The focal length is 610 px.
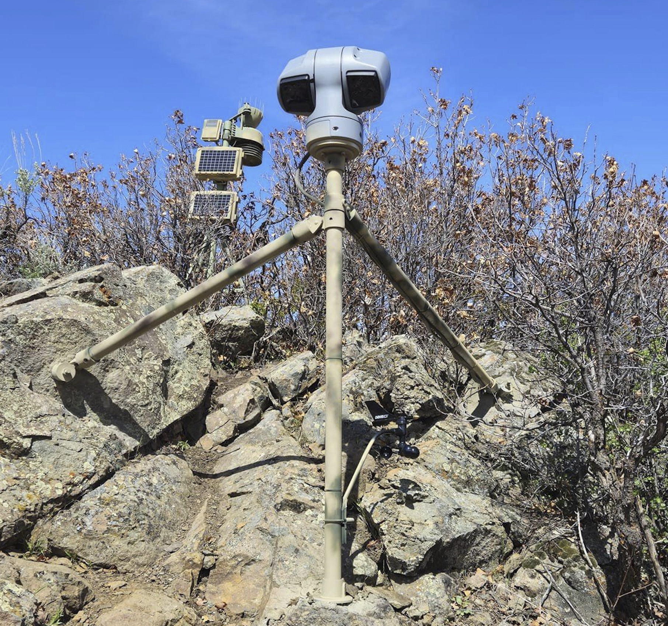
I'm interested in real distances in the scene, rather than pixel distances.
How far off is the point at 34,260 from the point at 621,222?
23.8 feet

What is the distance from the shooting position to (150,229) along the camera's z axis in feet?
28.2

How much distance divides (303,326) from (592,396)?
3.72m

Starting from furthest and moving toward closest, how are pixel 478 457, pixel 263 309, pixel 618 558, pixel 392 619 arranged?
pixel 263 309 → pixel 478 457 → pixel 618 558 → pixel 392 619

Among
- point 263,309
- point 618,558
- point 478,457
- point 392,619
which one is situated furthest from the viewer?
point 263,309

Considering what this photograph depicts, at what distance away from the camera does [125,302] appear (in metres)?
5.25

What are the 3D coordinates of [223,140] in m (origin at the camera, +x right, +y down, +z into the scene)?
(-1.46, -2.28, 8.05)

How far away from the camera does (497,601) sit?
4004 mm

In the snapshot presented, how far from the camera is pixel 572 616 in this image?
400 cm

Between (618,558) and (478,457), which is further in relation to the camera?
(478,457)

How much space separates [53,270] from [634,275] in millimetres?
6837

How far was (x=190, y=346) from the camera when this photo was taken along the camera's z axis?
217 inches

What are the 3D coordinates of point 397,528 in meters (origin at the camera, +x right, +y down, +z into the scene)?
(0.42, 1.42, 4.02)

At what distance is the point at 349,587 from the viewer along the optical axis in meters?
3.74

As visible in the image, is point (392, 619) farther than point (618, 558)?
No

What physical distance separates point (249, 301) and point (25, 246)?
3531 millimetres

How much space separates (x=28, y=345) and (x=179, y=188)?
6024mm

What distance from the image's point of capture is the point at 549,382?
5812 millimetres

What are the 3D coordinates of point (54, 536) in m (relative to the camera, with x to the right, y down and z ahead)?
(-1.74, 1.40, 3.79)

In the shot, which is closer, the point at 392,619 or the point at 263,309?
the point at 392,619

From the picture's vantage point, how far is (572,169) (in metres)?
4.86

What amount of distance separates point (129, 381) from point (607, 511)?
3831 mm

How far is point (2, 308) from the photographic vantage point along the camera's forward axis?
4.78 meters
